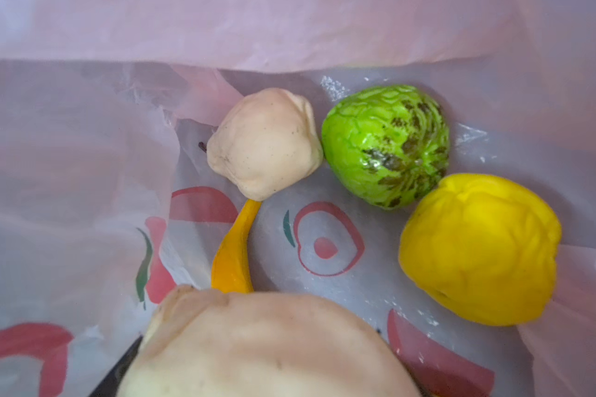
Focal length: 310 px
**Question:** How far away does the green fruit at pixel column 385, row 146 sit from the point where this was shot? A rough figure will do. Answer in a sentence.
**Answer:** The green fruit at pixel column 385, row 146 sits 0.16 m from the camera.

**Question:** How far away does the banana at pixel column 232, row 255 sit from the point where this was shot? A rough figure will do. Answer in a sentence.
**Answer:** The banana at pixel column 232, row 255 sits 0.21 m from the camera.

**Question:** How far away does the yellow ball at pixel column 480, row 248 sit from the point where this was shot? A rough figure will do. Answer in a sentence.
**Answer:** The yellow ball at pixel column 480, row 248 sits 0.15 m from the camera.

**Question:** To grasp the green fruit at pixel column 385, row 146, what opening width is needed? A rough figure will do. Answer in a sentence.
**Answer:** A gripper closing on the green fruit at pixel column 385, row 146 needs an opening of about 0.07 m.

